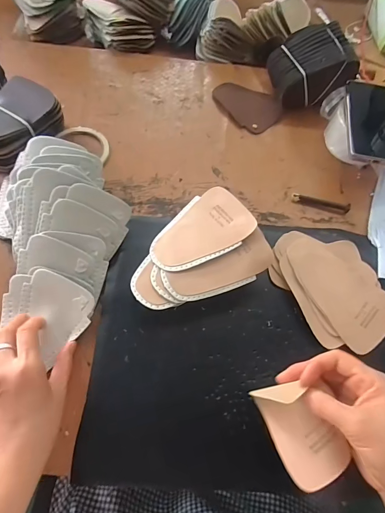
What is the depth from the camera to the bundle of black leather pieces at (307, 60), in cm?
58.0
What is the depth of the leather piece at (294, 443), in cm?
31.2
